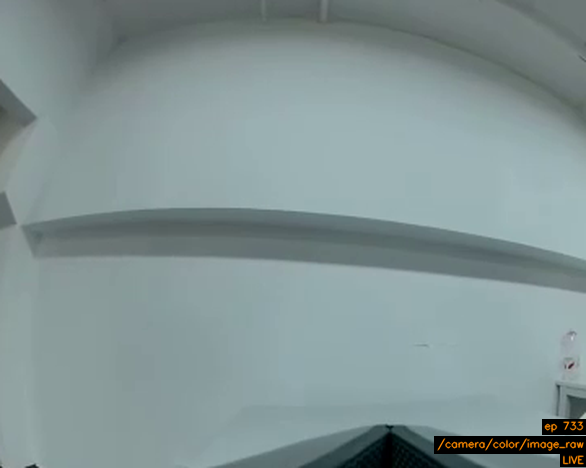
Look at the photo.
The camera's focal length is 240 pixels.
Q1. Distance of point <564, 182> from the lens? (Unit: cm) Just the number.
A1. 90.2

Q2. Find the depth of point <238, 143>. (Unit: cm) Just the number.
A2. 110.8

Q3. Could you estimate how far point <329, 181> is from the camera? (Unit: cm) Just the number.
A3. 98.5

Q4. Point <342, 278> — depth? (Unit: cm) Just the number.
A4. 97.4

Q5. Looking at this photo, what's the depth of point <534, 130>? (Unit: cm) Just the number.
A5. 106.1

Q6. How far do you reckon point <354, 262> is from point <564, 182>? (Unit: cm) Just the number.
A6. 137.0

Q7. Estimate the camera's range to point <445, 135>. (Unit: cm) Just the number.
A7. 104.5

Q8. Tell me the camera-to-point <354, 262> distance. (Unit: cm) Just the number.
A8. 99.5

